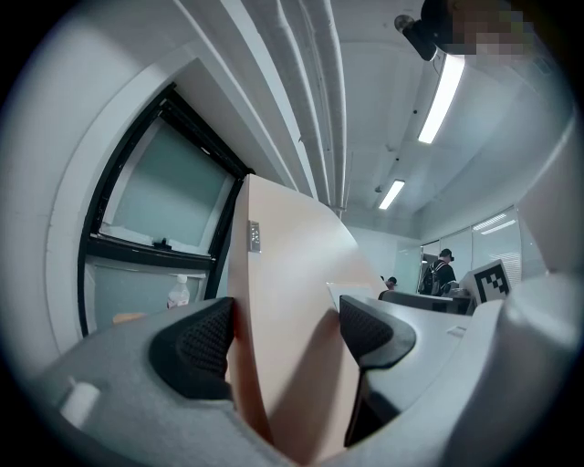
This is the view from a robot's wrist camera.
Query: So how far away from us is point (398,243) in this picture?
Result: It's 3.7 m away.
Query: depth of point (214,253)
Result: That's 1.0 m.
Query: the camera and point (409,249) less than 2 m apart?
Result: no
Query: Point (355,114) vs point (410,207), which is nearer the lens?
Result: Going with point (355,114).
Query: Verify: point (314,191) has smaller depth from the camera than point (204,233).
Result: no
